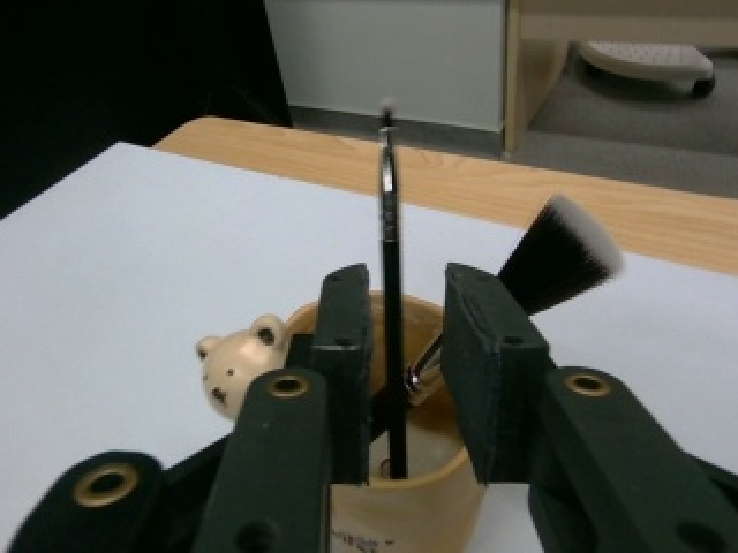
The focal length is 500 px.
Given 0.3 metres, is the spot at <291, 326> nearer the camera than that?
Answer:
yep
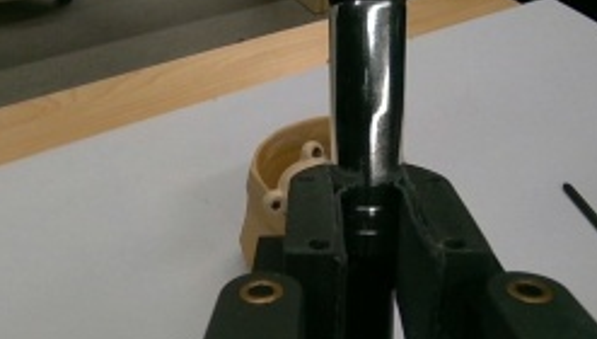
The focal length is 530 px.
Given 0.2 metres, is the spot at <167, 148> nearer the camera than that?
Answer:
nope
